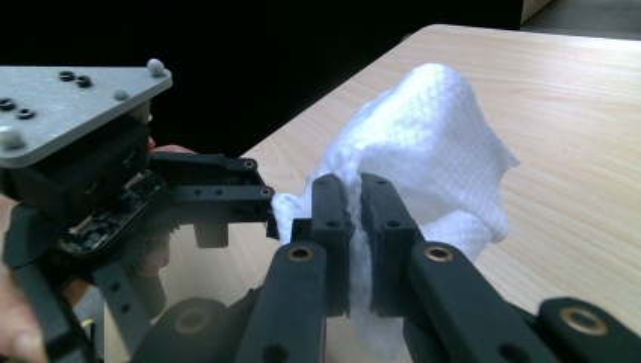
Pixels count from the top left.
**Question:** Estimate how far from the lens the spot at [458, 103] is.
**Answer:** Its depth is about 13.2 centimetres.

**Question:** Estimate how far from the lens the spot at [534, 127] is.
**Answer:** Its depth is about 30.3 centimetres.

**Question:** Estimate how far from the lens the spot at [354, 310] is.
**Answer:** Its depth is about 8.8 centimetres.

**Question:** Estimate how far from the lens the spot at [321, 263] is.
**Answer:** Its depth is about 6.6 centimetres.

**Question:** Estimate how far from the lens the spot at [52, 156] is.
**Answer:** Its depth is about 10.9 centimetres.

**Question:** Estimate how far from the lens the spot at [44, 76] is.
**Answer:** Its depth is about 11.2 centimetres.

